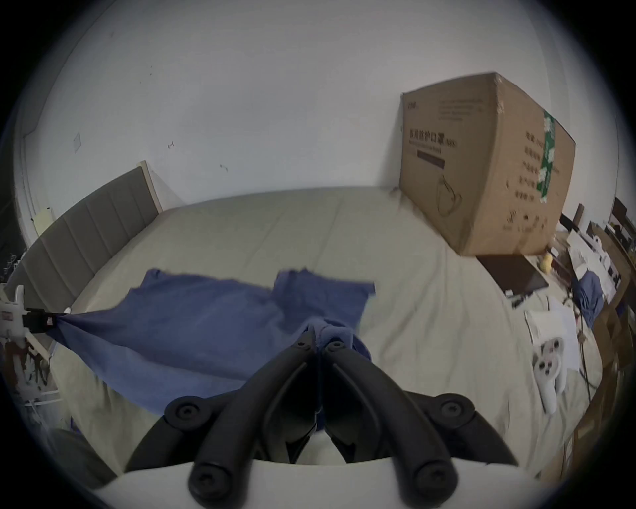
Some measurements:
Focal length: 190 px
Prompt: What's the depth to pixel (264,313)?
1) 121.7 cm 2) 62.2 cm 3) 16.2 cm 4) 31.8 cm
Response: 4

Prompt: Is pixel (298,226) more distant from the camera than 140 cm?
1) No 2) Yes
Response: 1

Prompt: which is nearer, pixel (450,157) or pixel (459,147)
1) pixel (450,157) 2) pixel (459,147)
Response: 2

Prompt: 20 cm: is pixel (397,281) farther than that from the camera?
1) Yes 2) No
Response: 1

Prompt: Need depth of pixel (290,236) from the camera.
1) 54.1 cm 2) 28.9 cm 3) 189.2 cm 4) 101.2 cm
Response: 1

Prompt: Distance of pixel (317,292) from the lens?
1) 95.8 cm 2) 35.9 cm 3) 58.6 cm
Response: 2

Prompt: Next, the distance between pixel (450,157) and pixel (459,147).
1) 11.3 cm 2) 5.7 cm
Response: 2

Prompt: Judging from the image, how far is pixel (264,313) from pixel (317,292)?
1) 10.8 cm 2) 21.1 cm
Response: 1

